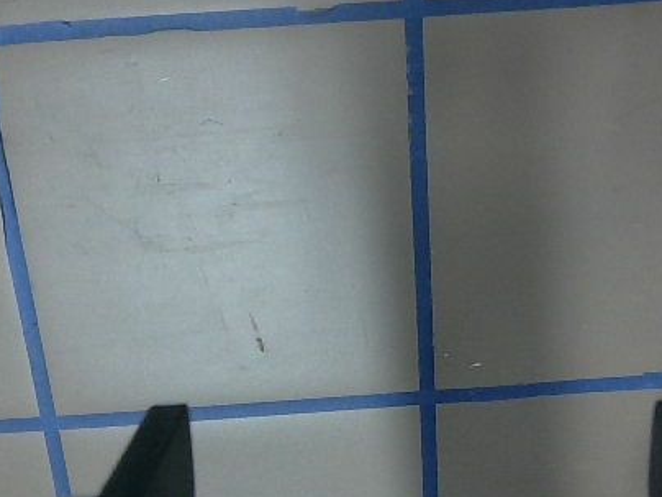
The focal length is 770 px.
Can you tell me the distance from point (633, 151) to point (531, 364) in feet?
0.475

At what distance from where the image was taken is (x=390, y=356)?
1.567 feet

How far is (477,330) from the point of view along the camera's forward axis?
472 millimetres

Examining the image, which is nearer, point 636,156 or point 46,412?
point 636,156

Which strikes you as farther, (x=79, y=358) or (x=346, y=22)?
(x=79, y=358)

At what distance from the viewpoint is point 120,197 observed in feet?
1.474

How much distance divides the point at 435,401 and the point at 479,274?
88mm

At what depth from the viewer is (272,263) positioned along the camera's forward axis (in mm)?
460

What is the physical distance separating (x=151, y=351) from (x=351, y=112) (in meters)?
0.192

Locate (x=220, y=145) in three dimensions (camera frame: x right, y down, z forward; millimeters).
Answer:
(-63, -59, 439)

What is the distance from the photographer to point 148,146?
44.0 cm

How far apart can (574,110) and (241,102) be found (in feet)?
0.620

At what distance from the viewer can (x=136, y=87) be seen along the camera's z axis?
430 millimetres

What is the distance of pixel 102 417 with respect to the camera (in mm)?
493

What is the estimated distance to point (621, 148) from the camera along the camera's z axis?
0.436m

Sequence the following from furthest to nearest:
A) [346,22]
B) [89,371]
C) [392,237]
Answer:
[89,371]
[392,237]
[346,22]

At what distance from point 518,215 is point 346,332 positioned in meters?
0.126

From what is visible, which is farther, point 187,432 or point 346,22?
point 346,22

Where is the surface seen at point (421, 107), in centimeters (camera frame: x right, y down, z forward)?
(5.2, -8.0, 43.0)

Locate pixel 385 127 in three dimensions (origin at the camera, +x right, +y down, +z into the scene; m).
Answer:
(0.031, -0.069, 0.434)

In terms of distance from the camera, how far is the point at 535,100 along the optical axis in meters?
0.428

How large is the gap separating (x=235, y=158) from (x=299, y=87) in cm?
5.5

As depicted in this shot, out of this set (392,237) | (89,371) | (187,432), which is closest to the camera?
(187,432)
